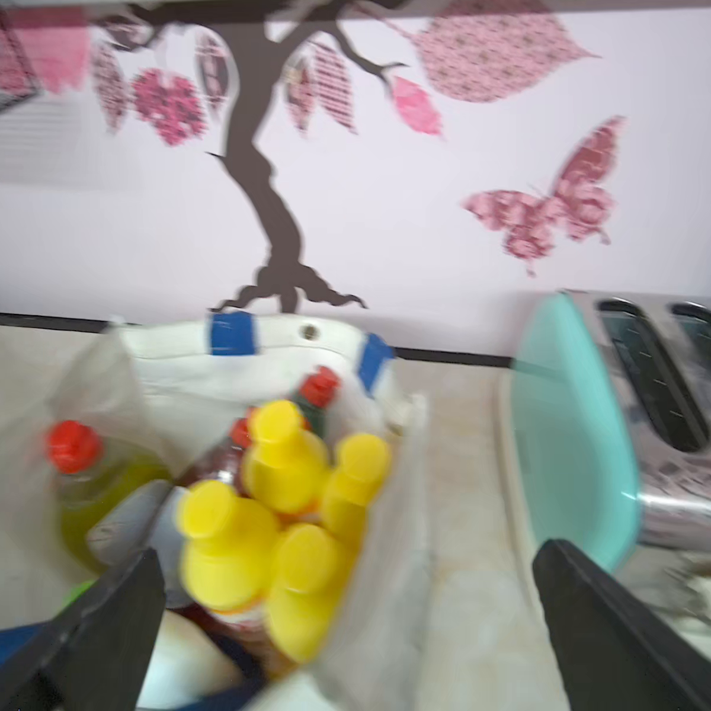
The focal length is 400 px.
the yellow-green bottle at 90,487 approach depth from fingertips (centimetres):
16
the yellow-green bottle at 90,487 horizontal side vs hand:
left
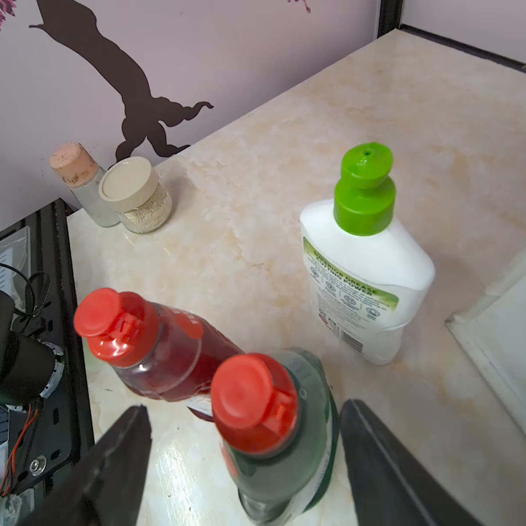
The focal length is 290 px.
the red bottle at 154,347 approach depth from fingertips (centimetres):
4
the green cap at 365,209 horizontal side vs hand:
right
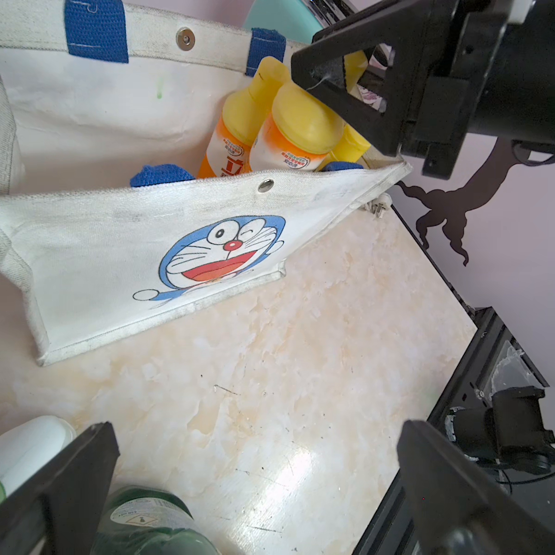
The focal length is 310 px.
the shopping bag at 95,250 approach depth from fingertips (centimetres):
10
the shopping bag at 95,250 horizontal side vs hand:
left
